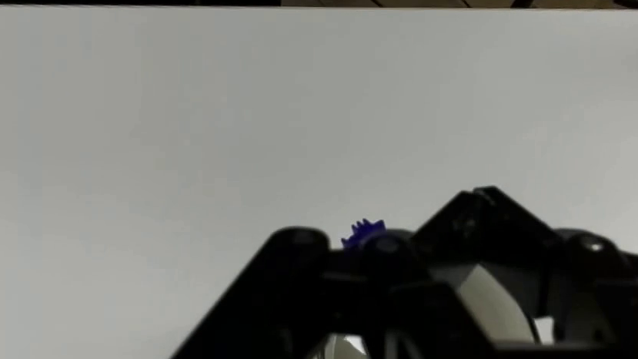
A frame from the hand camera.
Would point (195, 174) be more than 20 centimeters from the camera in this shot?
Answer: yes
